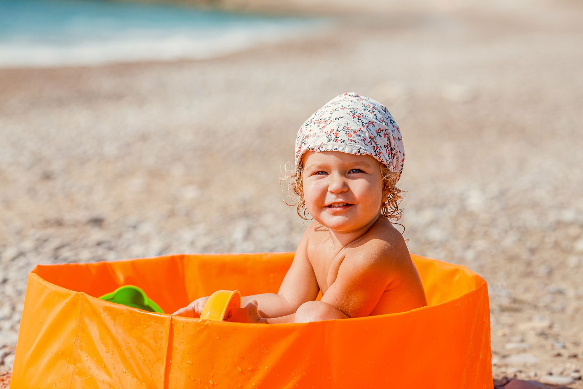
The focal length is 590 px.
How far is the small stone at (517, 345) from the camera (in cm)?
336.7
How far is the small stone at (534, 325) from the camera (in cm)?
364.1
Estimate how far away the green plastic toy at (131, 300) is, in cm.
266.2
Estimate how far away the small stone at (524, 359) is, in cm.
318.9
